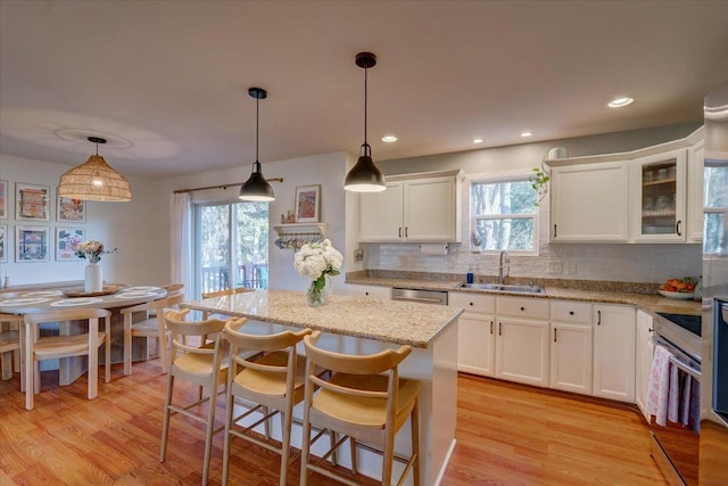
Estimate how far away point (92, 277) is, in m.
3.508
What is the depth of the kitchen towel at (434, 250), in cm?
377.0
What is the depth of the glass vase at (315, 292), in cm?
218.9
